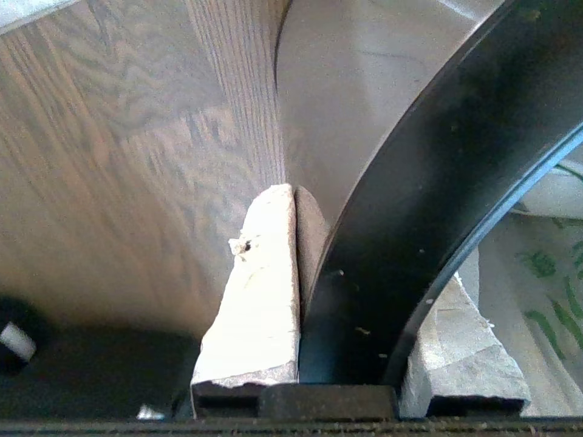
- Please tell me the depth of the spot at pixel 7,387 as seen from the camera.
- 38.3 centimetres from the camera.
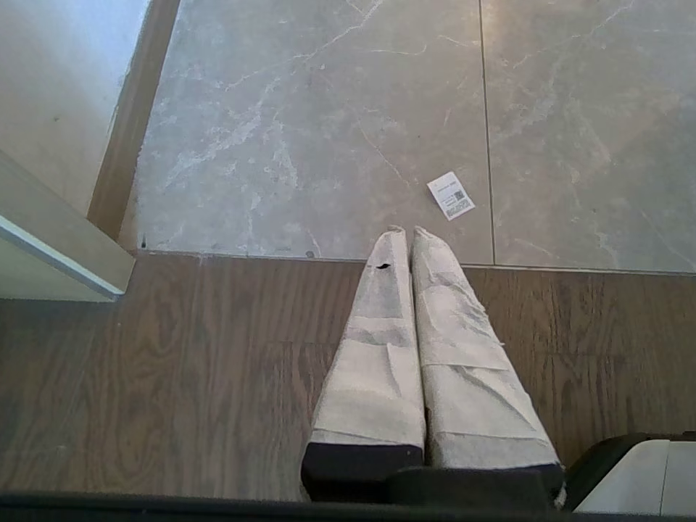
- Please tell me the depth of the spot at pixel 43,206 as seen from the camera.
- 54.6 centimetres from the camera.
